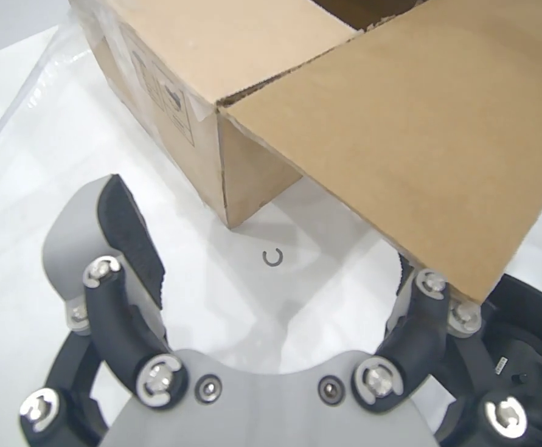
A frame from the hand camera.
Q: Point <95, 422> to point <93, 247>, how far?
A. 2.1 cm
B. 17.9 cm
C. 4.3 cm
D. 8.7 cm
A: C
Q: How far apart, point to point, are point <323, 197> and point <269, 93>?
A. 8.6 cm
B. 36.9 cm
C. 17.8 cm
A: C
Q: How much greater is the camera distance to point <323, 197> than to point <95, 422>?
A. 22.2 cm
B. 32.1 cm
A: A
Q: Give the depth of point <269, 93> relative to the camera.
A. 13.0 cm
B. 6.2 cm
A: A
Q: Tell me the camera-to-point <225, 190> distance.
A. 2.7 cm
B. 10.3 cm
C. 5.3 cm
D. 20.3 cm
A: D
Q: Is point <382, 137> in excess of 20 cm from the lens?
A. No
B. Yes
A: A
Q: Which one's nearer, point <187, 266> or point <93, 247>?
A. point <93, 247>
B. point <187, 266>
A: A
